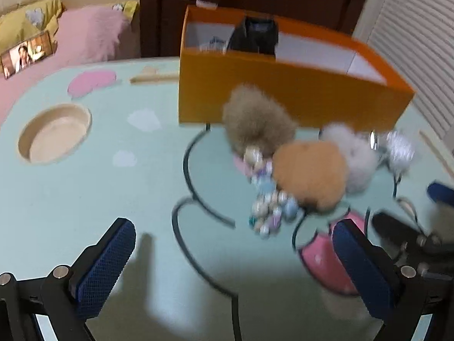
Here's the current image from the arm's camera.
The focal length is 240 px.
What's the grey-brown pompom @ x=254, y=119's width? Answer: 4.4 centimeters
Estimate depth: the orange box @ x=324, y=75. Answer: 17.0 centimeters
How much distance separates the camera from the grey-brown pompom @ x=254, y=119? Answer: 15.6 centimeters
